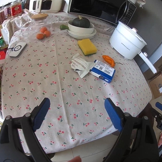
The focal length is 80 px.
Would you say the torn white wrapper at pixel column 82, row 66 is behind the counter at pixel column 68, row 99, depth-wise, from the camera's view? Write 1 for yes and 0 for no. 1
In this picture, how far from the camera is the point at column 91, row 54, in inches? Approximately 13.3 in.
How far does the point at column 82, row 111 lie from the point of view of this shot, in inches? Somewhere near 8.4 in.
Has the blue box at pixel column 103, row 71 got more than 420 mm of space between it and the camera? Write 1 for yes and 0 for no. 0
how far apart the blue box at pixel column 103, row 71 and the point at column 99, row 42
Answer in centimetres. About 24.6 cm apart.
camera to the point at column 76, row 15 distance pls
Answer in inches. 14.1 in from the camera.
